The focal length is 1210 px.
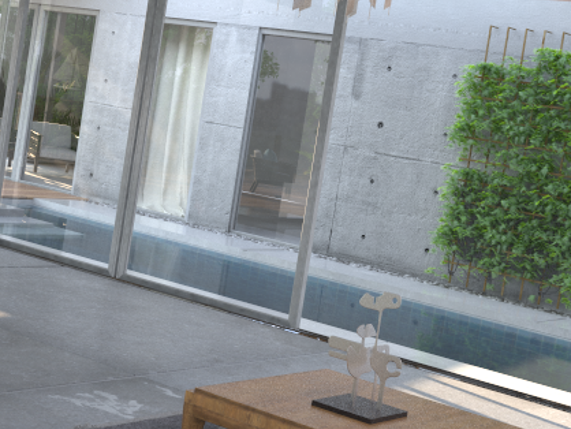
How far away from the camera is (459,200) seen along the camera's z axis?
1245 cm

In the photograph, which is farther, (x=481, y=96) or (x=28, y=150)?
(x=481, y=96)

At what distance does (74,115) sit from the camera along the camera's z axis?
10.2m

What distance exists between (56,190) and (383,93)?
14.3 feet

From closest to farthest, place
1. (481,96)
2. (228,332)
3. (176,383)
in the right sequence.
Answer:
1. (176,383)
2. (228,332)
3. (481,96)

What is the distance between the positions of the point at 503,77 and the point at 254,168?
4193mm

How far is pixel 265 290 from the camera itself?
9.00 m

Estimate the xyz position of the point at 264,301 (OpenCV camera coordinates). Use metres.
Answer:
(-0.16, 0.64, 9.00)

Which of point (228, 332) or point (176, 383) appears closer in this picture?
point (176, 383)

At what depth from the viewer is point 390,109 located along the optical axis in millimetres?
13207

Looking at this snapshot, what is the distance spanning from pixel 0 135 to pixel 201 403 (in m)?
6.13

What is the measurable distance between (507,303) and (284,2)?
4495 mm

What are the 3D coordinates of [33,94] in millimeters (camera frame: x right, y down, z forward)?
(-2202, -1045, 10526)

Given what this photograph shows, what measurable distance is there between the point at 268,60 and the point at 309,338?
2087 millimetres

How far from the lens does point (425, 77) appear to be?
42.5 feet

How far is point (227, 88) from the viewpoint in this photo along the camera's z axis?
9251mm

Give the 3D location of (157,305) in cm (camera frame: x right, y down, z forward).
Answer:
(-94, 67, 896)

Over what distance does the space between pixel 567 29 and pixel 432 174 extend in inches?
81.7

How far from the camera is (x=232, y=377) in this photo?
23.0ft

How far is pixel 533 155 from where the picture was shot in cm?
1198

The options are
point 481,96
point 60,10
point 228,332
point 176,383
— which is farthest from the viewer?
point 481,96

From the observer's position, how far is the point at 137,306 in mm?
8769
